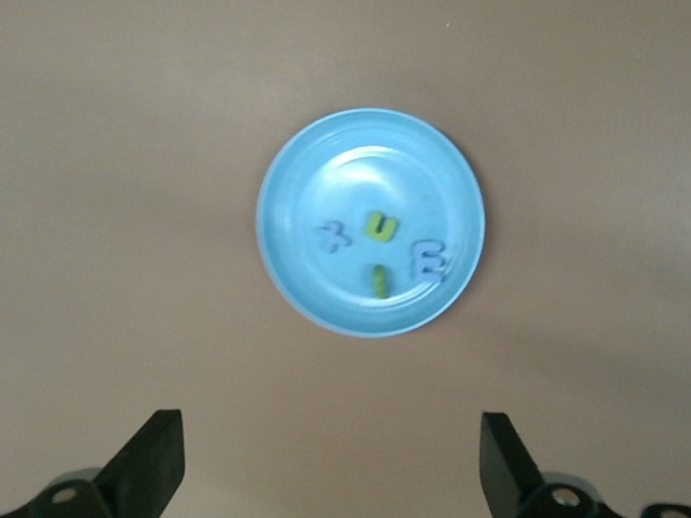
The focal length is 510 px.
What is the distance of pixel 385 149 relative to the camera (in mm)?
440

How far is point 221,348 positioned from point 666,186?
1.418 ft

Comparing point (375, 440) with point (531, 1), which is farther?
point (375, 440)

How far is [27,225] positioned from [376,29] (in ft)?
1.362

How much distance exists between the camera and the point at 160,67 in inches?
18.96

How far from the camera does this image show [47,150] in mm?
524

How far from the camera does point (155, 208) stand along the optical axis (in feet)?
1.664

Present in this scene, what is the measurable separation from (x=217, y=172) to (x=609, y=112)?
0.351 m

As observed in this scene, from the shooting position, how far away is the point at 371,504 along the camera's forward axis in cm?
50.8

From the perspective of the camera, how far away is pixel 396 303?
0.457 metres

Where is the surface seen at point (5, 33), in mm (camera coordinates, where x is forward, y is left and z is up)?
(512, 342, 228)

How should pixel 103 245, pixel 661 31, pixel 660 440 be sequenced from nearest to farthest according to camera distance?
1. pixel 661 31
2. pixel 660 440
3. pixel 103 245

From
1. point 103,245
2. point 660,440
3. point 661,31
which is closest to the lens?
point 661,31

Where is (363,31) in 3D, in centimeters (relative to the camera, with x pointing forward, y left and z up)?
(43.5, -1.6, 19.8)

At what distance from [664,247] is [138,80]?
50.0 centimetres

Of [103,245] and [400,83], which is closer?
[400,83]

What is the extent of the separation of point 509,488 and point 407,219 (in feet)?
1.122

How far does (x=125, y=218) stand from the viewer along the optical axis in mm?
516

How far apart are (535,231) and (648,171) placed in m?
0.101

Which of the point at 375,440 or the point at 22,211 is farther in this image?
the point at 22,211

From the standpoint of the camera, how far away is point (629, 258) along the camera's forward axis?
417mm

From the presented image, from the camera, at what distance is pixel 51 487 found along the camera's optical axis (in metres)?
0.109

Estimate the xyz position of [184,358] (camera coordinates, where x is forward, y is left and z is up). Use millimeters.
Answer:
(528, 167, -103)
